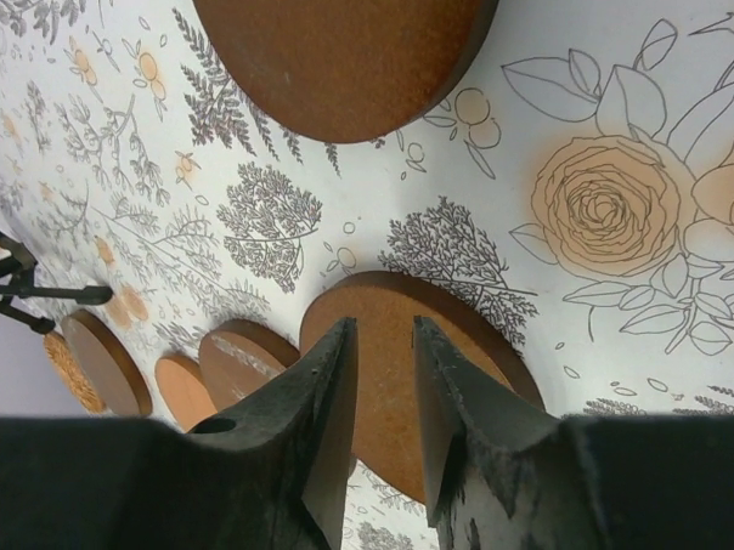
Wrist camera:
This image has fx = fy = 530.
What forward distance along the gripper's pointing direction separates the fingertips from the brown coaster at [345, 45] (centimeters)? Looking down the gripper's axis, the fingertips are behind the brown coaster at [345, 45] by 5.7 centimeters.
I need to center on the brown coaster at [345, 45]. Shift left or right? To center on the brown coaster at [345, 45], the arm must translate left.
